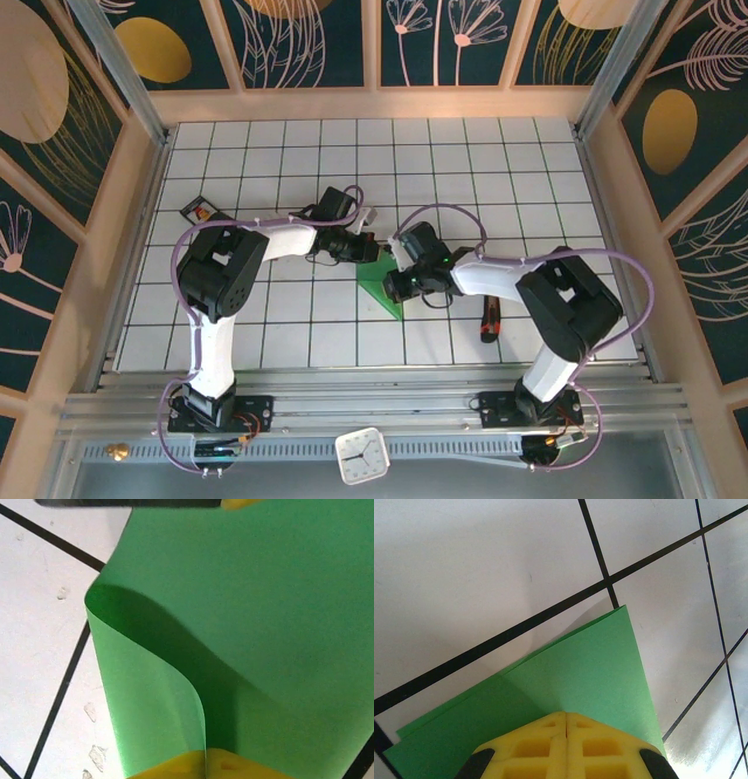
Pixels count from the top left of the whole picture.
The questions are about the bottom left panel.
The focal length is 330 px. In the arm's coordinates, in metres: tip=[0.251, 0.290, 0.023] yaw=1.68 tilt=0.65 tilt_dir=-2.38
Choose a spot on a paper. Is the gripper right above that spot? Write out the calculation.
Paper: at (324, 607)
Spot straight below the gripper: (221, 756)
Error right in the picture: about 0.033 m
Error up in the picture: about 0.044 m
Picture right, in the arm's axes = (cos(yaw), sin(yaw)) = (cos(1.68), sin(1.68)) = (-0.109, 0.994)
Picture up, in the arm's axes = (-sin(yaw), cos(yaw)) = (-0.994, -0.109)
Move = error right * picture right + error up * picture up = 0.033 * (-0.109, 0.994) + 0.044 * (-0.994, -0.109) = (-0.047, 0.028) m
Target = tip + move = (0.251, 0.290) + (-0.047, 0.028) = (0.204, 0.318) m
Distance to move = sqrt((-0.047)^2 + 0.028^2) = 0.055 m
Lined up (within 0.02 m)? 0.055 >= 0.02, so no
